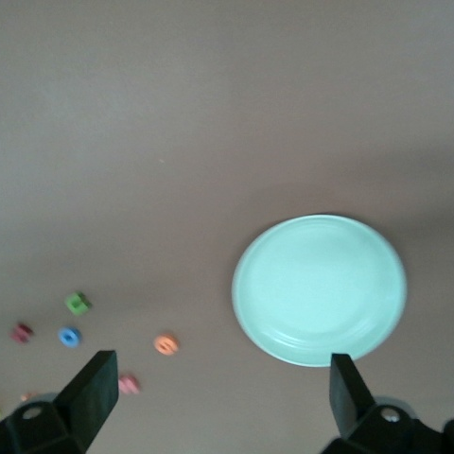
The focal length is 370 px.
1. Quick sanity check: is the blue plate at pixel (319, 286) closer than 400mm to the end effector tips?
Yep.
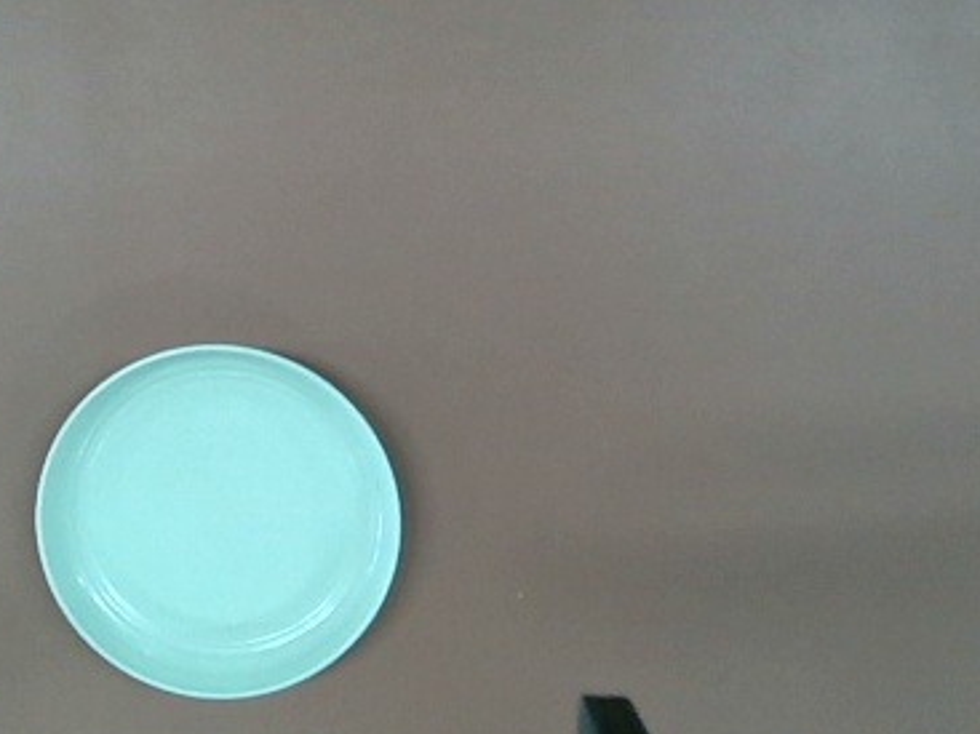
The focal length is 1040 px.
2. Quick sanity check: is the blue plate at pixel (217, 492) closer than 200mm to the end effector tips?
Nope.
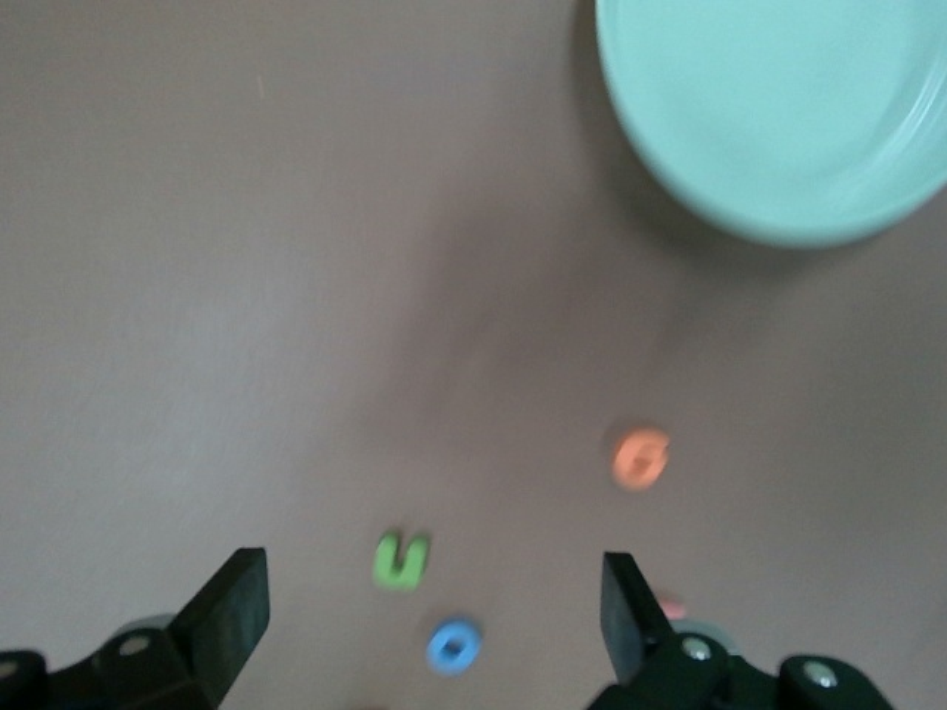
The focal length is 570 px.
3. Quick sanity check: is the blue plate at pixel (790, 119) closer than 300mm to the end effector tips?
Yep.
